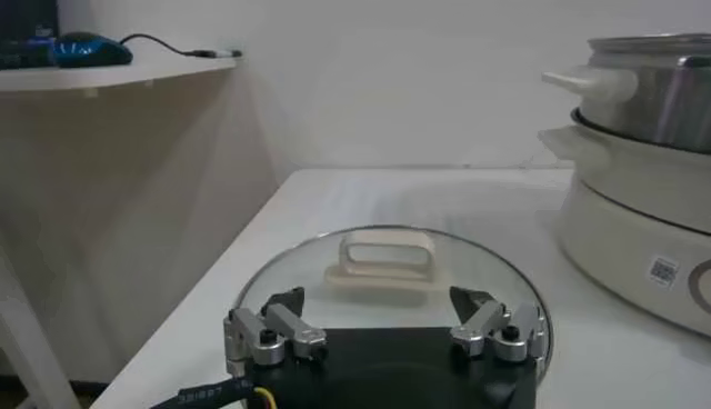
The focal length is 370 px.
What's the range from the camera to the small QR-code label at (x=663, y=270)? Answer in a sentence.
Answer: From the lens, the small QR-code label at (x=663, y=270) is about 0.285 m away.
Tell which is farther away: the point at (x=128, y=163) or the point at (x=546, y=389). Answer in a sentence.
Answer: Of the pair the point at (x=128, y=163) and the point at (x=546, y=389), the one farther out is the point at (x=128, y=163).
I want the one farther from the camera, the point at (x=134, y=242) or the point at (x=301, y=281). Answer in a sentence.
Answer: Comparing the point at (x=301, y=281) and the point at (x=134, y=242), the more distant object is the point at (x=134, y=242).
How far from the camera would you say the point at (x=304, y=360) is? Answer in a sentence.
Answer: As far as I can tell, the point at (x=304, y=360) is 0.160 m from the camera.
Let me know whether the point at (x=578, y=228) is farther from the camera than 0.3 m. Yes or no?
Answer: yes
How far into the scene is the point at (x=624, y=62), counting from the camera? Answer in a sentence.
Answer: The distance between the lens and the point at (x=624, y=62) is 0.288 m.
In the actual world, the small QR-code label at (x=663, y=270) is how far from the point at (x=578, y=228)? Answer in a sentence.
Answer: The distance of the small QR-code label at (x=663, y=270) from the point at (x=578, y=228) is about 0.089 m.
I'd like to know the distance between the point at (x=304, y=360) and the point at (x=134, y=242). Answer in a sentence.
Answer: The direct distance between the point at (x=304, y=360) and the point at (x=134, y=242) works out to 0.837 m.
